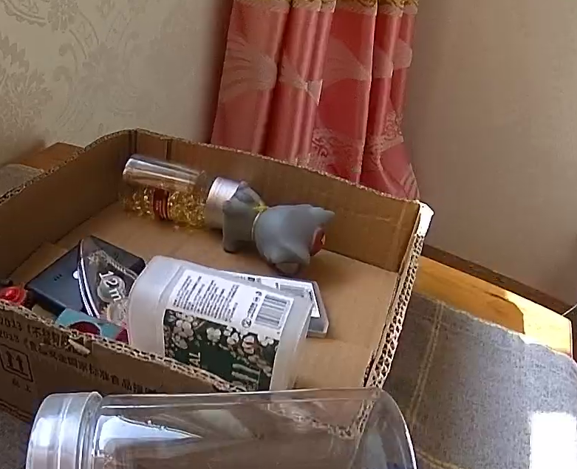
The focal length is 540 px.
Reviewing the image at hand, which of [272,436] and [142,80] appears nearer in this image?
[272,436]

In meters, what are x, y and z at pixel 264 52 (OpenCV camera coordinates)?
(-0.034, -0.299, 0.869)

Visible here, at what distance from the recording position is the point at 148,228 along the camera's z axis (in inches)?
16.47

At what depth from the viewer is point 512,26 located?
120.9 centimetres

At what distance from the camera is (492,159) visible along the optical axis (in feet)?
4.464

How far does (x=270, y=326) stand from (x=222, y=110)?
0.764 metres

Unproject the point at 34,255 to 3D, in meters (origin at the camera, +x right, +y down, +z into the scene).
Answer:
(-0.176, 0.010, 0.355)

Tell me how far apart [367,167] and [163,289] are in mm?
980

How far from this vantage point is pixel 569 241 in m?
1.368

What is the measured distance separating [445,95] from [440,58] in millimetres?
96

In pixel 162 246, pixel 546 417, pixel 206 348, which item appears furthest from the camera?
pixel 162 246

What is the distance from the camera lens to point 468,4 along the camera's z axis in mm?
1224

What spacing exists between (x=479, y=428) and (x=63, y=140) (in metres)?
0.542

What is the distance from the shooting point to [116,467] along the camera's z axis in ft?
0.330

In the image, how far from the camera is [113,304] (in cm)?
29.9

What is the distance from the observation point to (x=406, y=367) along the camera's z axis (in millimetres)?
350

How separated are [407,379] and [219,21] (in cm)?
73.7

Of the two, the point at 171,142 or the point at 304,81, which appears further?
the point at 304,81

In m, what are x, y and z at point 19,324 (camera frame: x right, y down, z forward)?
(-0.119, 0.037, 0.221)

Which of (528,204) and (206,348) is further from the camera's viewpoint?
(528,204)

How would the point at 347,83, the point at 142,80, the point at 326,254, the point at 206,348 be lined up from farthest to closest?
the point at 347,83 > the point at 142,80 > the point at 326,254 > the point at 206,348

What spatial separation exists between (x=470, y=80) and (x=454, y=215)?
36.8 centimetres

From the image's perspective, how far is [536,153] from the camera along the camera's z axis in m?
1.314
